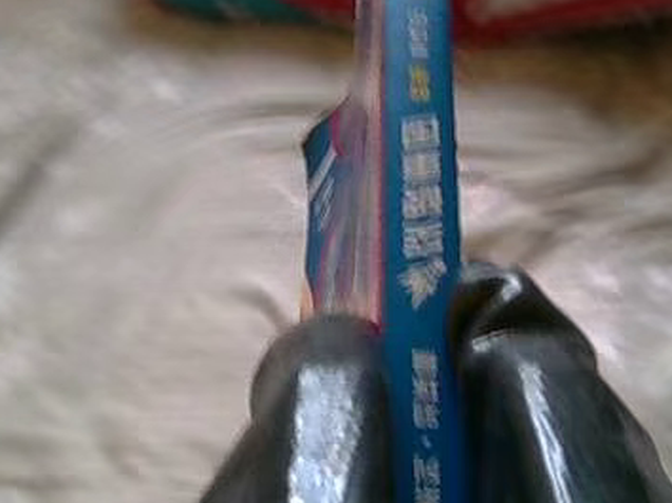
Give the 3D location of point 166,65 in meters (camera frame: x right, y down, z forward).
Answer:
(-0.197, -0.214, 0.916)

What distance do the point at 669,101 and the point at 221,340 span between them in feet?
1.666

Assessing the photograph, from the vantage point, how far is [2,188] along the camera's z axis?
75.7 cm

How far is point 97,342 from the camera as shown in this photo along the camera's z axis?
58.2 cm

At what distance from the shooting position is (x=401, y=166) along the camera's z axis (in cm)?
10.0

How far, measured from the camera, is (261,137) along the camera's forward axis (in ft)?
2.556

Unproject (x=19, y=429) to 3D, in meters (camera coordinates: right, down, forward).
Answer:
(-0.216, 0.123, 0.521)

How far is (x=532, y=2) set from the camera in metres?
0.787

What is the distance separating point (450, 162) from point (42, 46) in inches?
38.92

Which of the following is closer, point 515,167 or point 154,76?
point 515,167

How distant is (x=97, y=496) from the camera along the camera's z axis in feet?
1.546

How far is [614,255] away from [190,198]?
377mm

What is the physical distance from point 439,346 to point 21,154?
2.615 ft

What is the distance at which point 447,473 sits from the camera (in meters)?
0.076

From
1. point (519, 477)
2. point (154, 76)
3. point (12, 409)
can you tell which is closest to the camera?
point (519, 477)

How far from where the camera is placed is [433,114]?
104mm

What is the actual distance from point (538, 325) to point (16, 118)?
874mm

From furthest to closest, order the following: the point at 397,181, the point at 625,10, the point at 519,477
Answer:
the point at 625,10 → the point at 397,181 → the point at 519,477

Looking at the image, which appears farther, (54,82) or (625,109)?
(54,82)

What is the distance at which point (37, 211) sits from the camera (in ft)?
2.371

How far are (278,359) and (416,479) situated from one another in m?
0.019

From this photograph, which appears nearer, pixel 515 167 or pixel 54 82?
pixel 515 167

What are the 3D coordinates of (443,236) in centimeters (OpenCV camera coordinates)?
(1.3, -0.2, 9.3)
